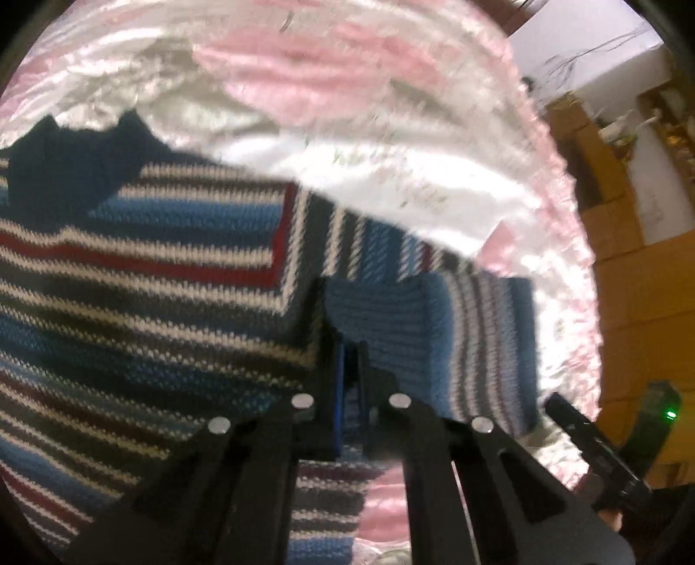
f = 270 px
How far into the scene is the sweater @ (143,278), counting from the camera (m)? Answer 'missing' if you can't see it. 0.117
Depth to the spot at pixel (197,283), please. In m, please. 0.131
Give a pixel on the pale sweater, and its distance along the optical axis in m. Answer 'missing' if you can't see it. missing
